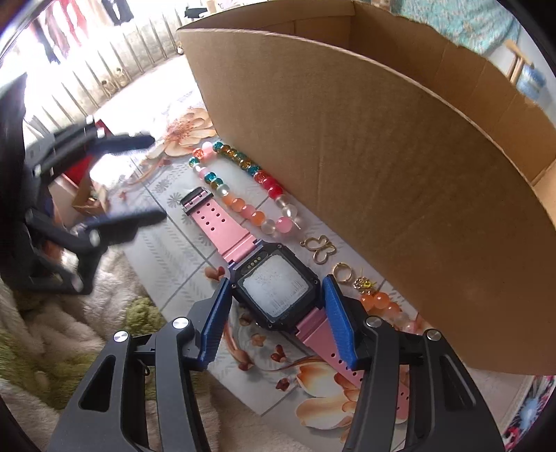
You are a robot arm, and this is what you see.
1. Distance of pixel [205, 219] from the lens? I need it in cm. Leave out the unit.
15.3
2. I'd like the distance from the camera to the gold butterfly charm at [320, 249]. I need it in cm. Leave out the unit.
14.3
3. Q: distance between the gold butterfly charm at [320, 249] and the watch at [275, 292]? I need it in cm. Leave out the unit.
4.7
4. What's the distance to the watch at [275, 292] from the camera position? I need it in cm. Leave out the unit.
11.6
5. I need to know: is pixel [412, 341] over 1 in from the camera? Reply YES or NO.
YES
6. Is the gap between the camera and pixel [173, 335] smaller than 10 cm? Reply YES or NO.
YES
